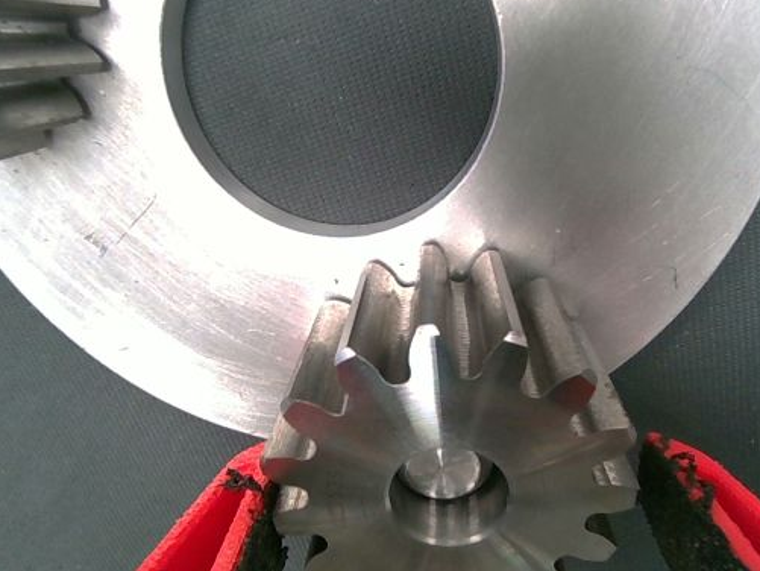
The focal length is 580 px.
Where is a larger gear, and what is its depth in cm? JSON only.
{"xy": [455, 435], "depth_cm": 7.3}
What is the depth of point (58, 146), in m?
0.09
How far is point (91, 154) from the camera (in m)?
0.09
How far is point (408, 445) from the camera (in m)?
0.07
